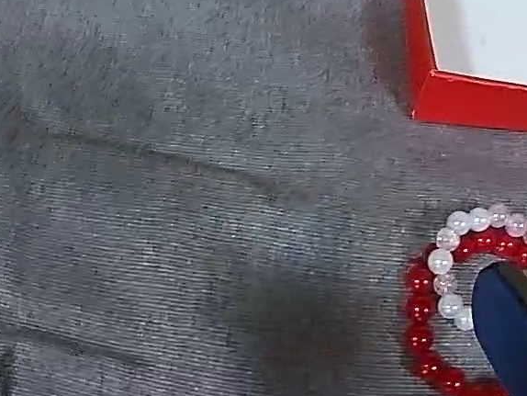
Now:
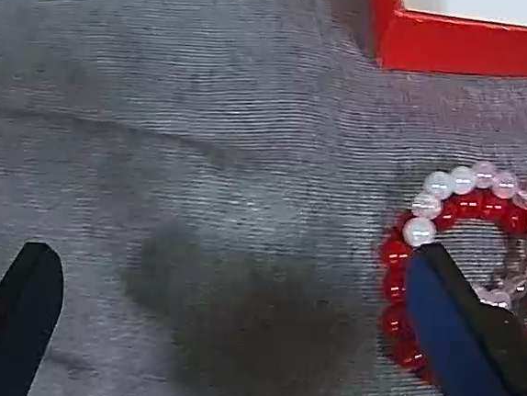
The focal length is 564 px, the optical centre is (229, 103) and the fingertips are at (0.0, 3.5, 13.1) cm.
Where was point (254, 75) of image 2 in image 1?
[304, 121]
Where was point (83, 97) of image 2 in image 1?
[151, 132]
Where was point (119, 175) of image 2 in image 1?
[183, 201]
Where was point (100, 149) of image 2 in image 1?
[166, 177]
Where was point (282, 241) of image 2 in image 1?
[321, 264]
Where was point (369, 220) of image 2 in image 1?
[398, 250]
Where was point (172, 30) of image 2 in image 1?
[232, 78]
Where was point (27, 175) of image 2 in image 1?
[100, 195]
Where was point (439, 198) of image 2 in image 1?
[458, 233]
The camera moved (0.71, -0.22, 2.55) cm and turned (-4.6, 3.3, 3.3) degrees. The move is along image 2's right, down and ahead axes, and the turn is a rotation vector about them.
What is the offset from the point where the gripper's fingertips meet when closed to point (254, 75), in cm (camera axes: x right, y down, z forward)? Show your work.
Same point in image 1: (304, 121)
Lens distortion: small
With the camera's turn undone = (304, 121) rotated by (4.6, -3.3, -3.3) degrees = (271, 72)
Disparity in x = 271 - 254 = 17 px
Pixels from centre = 271 - 229 = 42 px
Depth = (focal length * move right - pixels from centre * move ahead) / disparity = (564 * 0.71 - 42 * 2.55) / 17 = (400.44 - 107.1) / 17 = 293.34 / 17 = 17.3 cm
Right of the camera = (x - centre x) * depth / focal length = (254 - 229) * 17.3 / 564 = 0.8 cm
Down from the camera = (y - centre y) * depth / focal length = (75 - 103) * 17.3 / 564 = -0.9 cm
From the fingertips = (right, down, depth) - fingertips = (0.8, -0.9, 17.3) - (0.0, 3.5, 13.1) = (0.8, -4.4, 4.2) cm
Would closing now pinch that exact spot? no
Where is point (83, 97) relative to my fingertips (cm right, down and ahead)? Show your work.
Same point in image 1: (151, 132)
Lens distortion: too large to triangulate
Estimated depth ≈ 17.2 cm
Right of the camera = (x - centre x) * depth / focal length = (83 - 229) * 17.2 / 564 = -4.5 cm
Down from the camera = (y - centre y) * depth / focal length = (97 - 103) * 17.2 / 564 = -0.2 cm
From the fingertips = (right, down, depth) - fingertips = (-4.5, -0.2, 17.2) - (0.0, 3.5, 13.1) = (-4.5, -3.7, 4.1) cm
Would closing now pinch that exact spot? no
